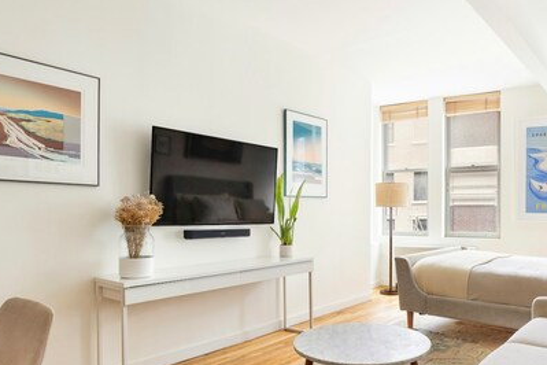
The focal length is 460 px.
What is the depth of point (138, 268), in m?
2.746
